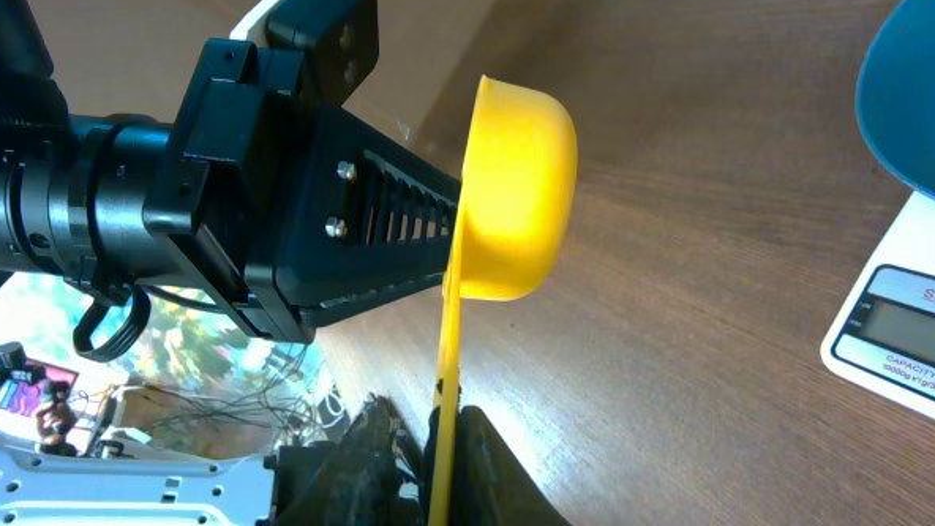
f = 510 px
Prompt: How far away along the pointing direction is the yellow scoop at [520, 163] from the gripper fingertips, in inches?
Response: Approximately 2.0 in

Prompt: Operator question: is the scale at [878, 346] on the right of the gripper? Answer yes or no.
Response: Yes

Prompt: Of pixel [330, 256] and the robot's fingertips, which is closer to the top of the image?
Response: Pixel [330, 256]

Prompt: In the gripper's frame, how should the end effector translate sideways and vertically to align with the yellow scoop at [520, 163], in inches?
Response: 0.9 in to the right and 1.4 in up

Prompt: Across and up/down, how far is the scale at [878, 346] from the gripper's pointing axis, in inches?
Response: 9.1 in to the right and 3.4 in down

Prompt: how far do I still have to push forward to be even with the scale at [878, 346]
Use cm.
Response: Approximately 14.4 cm

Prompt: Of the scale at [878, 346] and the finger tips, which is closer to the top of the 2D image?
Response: The scale at [878, 346]

